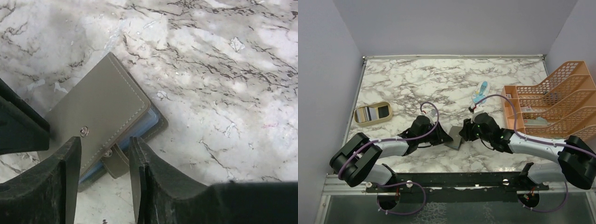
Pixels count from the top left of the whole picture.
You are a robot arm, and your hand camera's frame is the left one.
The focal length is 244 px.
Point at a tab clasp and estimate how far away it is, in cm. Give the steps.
Position in the image: (117, 165)
Edge pixels: (105, 169), (125, 155)
Size in the image = sqrt((125 - 105)**2 + (169 - 155)**2) = 24 px
Real size ~ 1.9 cm
Depth = focal length * real size / size in the image = 244 * 1.9 / 24 = 19.3 cm
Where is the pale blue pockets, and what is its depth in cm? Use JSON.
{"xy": [147, 122], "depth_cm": 19.5}
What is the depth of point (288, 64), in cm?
17.4
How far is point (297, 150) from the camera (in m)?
0.17
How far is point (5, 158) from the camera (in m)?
0.25
